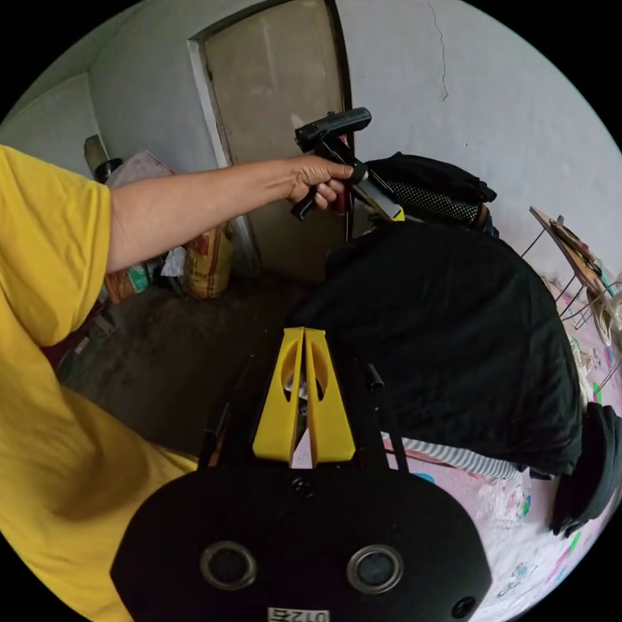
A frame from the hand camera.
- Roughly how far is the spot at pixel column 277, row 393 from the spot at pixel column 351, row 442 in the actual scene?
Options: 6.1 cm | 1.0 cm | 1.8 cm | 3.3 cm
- 3.3 cm
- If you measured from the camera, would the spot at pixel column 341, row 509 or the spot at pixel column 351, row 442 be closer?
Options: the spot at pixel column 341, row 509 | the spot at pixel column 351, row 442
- the spot at pixel column 341, row 509
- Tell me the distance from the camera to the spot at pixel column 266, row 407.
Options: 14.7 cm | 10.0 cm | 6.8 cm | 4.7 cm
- 6.8 cm
